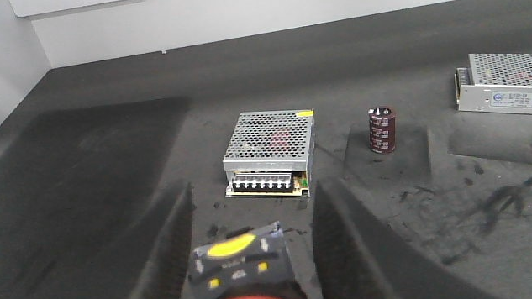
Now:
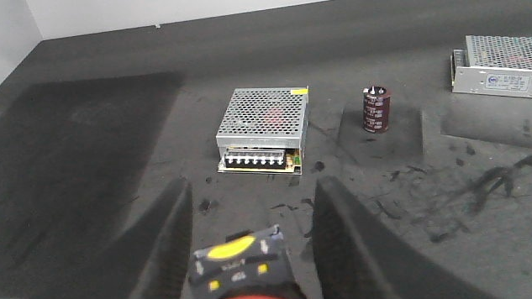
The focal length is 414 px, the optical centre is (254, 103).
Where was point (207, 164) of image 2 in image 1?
[214, 189]
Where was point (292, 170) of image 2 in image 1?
[299, 193]
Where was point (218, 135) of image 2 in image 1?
[225, 160]
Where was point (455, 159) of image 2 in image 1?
[463, 178]
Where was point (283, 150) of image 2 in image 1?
[290, 173]
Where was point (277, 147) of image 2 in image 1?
[284, 170]
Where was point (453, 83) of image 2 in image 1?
[458, 101]
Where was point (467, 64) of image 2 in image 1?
[472, 82]
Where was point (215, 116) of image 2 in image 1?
[222, 140]
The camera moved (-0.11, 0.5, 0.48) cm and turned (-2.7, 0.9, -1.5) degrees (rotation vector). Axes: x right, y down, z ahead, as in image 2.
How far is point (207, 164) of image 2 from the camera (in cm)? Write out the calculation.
Match in image 1: (214, 189)
Lens distortion: small
With the camera's turn undone = (214, 189) rotated by (2.7, -0.9, 1.5) degrees = (206, 168)
Parallax in y = 168 - 164 = 4 px, too small to triangulate
Depth by eye ~ 49.1 cm
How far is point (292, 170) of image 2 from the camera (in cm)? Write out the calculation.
Match in image 1: (299, 193)
Lens distortion: small
With the camera's turn undone = (299, 193) rotated by (2.7, -0.9, 1.5) degrees = (290, 174)
Parallax in y = 174 - 170 = 4 px, too small to triangulate
Depth by eye ~ 45.5 cm
